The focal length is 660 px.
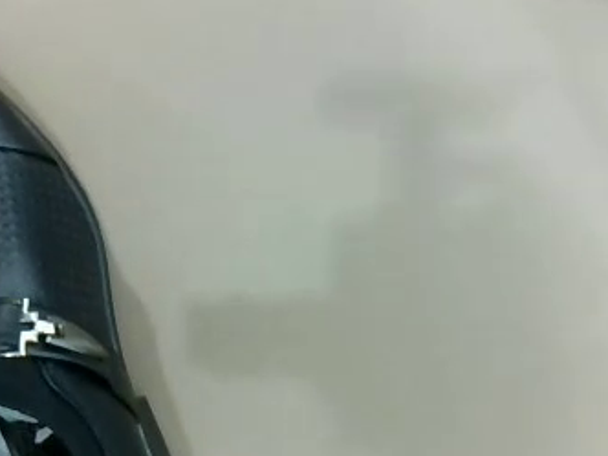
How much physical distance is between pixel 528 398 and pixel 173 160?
206 mm

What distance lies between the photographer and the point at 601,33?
295 millimetres

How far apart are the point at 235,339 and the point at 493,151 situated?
150 millimetres

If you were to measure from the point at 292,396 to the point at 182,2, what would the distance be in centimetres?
19.3

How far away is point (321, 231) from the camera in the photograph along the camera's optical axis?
11.95 inches

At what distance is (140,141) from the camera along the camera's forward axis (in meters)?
0.30

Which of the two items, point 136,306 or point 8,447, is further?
point 136,306

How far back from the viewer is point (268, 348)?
308 millimetres

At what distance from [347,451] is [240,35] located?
204 millimetres

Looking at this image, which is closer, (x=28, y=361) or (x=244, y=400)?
(x=28, y=361)

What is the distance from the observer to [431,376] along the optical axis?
1.011 feet

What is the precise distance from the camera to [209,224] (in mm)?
304

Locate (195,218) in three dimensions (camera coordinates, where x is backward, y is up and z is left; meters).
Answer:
(-0.304, 0.005, 0.050)

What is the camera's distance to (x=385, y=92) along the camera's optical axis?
0.30m

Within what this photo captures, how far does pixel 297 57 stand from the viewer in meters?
0.30

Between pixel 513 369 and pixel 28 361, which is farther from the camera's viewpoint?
pixel 513 369

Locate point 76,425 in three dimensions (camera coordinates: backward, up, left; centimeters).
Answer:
(-23.1, -7.3, 8.5)

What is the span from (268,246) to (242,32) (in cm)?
10.0

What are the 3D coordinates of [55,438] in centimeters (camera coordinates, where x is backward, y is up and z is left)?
(-23.6, -8.1, 9.6)

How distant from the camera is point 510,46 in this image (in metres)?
0.30

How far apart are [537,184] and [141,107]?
187 mm
